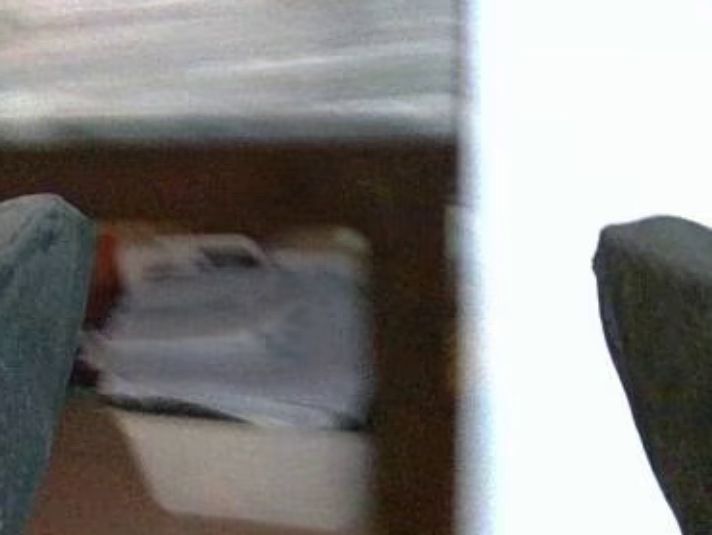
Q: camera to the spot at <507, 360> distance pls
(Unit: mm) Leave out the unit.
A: 248
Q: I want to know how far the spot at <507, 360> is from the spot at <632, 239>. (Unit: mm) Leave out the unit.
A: 153
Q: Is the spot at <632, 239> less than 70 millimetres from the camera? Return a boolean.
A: false
